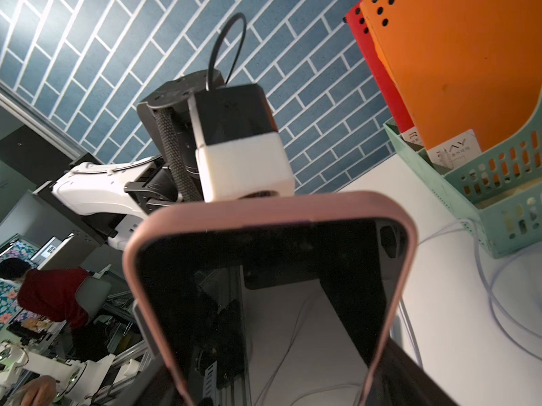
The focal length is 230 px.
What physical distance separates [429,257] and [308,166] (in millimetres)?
368

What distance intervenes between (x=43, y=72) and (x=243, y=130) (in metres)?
0.75

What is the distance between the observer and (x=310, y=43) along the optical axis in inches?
19.47

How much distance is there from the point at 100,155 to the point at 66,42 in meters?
0.25

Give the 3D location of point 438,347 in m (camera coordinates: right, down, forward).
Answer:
(0.209, 0.169, 0.277)

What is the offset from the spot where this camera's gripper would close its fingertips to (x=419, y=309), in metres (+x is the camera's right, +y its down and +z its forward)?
(0.210, 0.087, 0.224)

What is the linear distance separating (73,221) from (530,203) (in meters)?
0.59

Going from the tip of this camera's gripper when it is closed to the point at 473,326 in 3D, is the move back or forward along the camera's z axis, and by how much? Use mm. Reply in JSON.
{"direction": "forward", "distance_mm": 175}

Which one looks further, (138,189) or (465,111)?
(465,111)

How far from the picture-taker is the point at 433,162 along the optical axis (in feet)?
1.20

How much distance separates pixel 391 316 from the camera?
6.7cm

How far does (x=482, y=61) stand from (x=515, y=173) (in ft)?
0.51

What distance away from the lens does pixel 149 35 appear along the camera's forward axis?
1.632ft

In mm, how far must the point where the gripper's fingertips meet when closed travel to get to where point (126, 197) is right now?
254

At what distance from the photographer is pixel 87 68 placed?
53.8 cm

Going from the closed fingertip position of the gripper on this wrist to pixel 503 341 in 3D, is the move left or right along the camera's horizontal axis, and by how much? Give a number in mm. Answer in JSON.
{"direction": "right", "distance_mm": 256}

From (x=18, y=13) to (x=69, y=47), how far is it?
0.09 m

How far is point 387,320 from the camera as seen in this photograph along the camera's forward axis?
2.68 inches

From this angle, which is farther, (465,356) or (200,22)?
(200,22)

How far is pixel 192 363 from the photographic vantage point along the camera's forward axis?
0.08 meters

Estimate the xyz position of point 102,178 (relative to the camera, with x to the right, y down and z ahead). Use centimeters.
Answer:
(-21.3, -2.8, 29.1)

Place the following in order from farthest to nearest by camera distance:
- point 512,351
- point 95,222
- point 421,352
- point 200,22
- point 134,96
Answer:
point 134,96
point 200,22
point 95,222
point 421,352
point 512,351

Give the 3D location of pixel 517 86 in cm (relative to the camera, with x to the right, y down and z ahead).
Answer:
(31.9, -14.0, 29.5)

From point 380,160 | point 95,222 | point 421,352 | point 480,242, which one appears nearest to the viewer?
point 421,352

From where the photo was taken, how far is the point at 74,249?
0.77 m

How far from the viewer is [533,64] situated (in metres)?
0.28

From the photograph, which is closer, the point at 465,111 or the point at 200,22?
the point at 465,111
